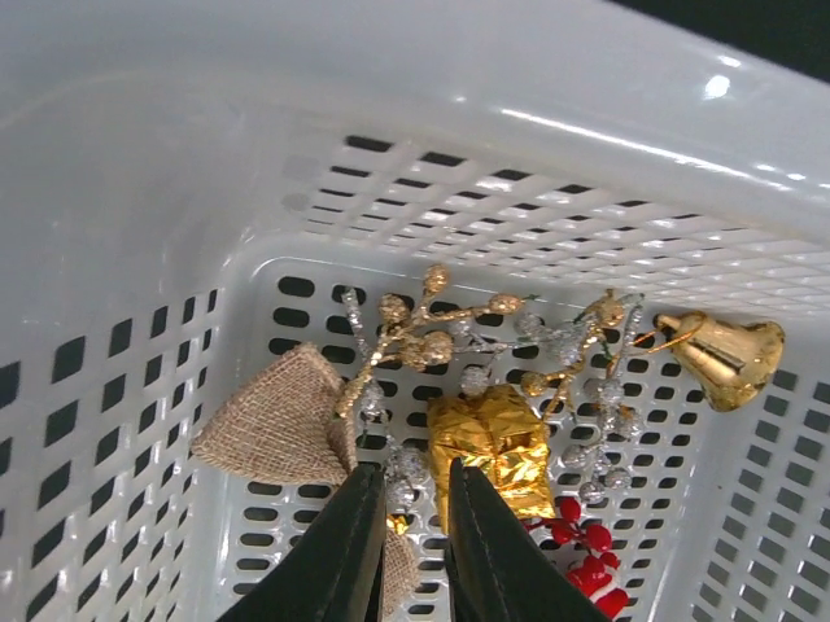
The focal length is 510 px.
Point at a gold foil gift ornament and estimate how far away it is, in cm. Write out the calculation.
Location: (490, 430)
Endpoints: (430, 464), (547, 448)
Apparent size = sqrt((547 - 430)^2 + (464 - 448)^2) = 118 px
True size: about 3.5 cm
Distance = focal length * true size / apparent size = 510 * 3.5 / 118 = 15.1 cm
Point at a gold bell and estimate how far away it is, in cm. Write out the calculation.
Location: (733, 359)
Endpoints: (709, 402), (721, 321)
Apparent size = sqrt((721 - 709)^2 + (402 - 321)^2) = 82 px
True size: about 2.9 cm
Distance = focal length * true size / apparent size = 510 * 2.9 / 82 = 18.0 cm
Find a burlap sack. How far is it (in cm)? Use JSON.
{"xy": [278, 433], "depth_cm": 14.0}
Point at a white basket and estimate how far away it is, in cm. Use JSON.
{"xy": [151, 305], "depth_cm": 9.7}
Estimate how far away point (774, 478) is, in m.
0.19
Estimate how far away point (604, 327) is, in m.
0.15
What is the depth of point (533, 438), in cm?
14.5
